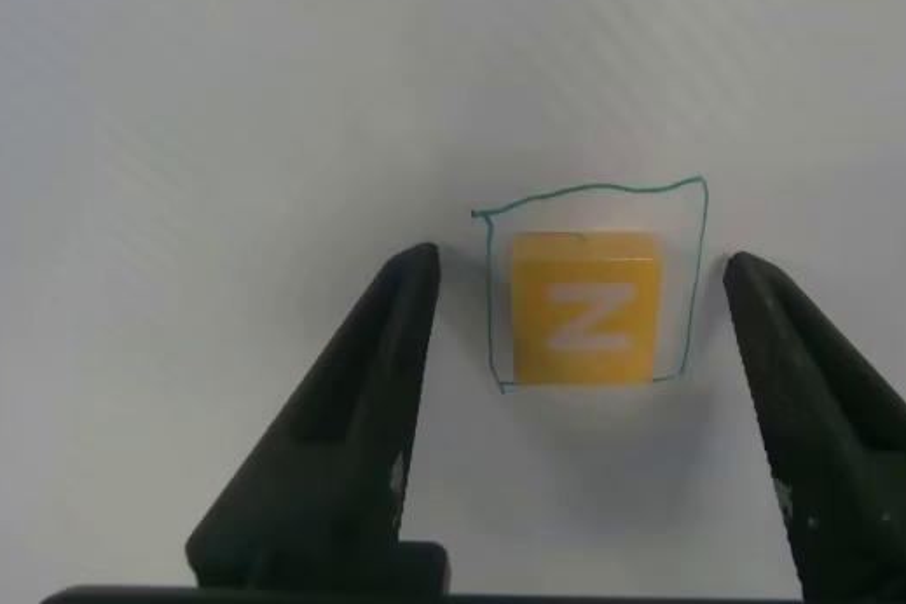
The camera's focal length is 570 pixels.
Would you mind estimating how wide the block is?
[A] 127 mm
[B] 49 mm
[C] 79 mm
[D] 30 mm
[D]
